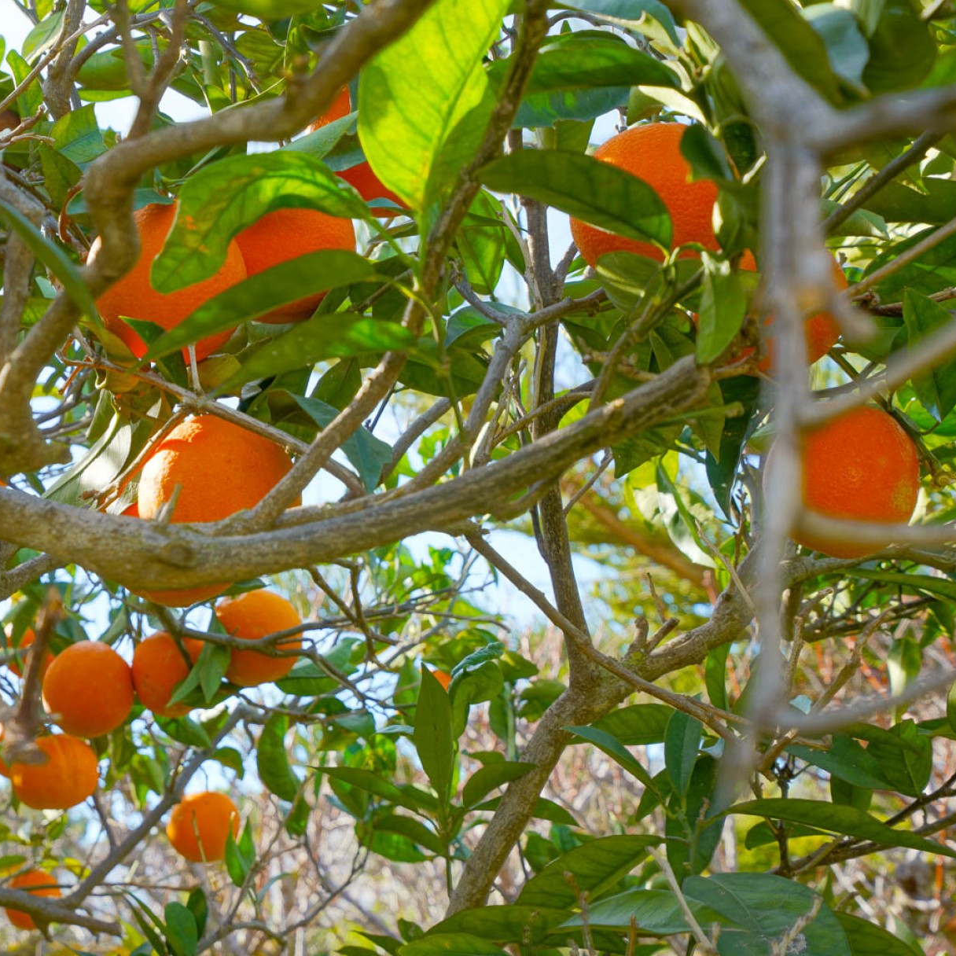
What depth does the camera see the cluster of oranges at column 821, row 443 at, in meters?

around 0.739m

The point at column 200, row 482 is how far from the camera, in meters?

around 0.694m

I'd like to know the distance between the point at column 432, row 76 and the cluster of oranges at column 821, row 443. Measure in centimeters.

around 28.9cm

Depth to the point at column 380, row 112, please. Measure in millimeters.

around 566mm

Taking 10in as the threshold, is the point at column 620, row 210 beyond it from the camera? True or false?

true

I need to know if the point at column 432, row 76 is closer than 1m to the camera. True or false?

true

